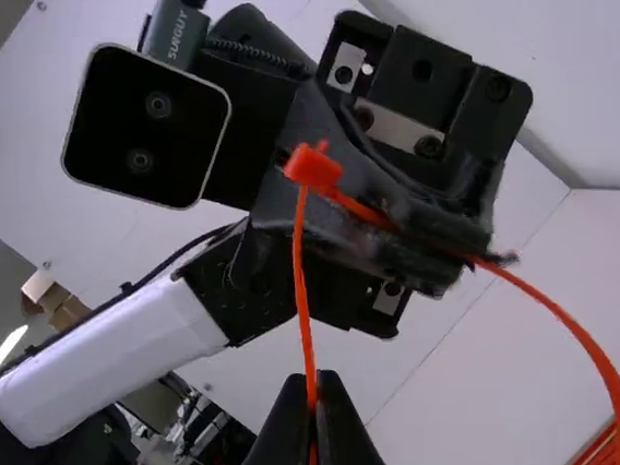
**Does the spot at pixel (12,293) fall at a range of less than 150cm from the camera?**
no

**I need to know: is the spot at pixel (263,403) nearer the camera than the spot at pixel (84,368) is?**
no

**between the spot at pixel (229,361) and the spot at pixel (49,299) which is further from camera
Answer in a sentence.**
Depth comparison of the spot at pixel (229,361) and the spot at pixel (49,299): the farther is the spot at pixel (49,299).

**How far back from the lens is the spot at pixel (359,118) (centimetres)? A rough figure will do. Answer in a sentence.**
The camera is separated from the spot at pixel (359,118) by 13cm.

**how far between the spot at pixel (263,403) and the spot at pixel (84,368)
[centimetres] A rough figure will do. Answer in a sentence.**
Taking depth into account, the spot at pixel (263,403) and the spot at pixel (84,368) are 64cm apart.

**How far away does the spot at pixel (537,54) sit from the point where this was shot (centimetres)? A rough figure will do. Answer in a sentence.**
The spot at pixel (537,54) has a depth from the camera of 60cm.

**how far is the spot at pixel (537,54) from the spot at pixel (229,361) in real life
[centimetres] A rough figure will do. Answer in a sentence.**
The distance from the spot at pixel (229,361) to the spot at pixel (537,54) is 74cm.

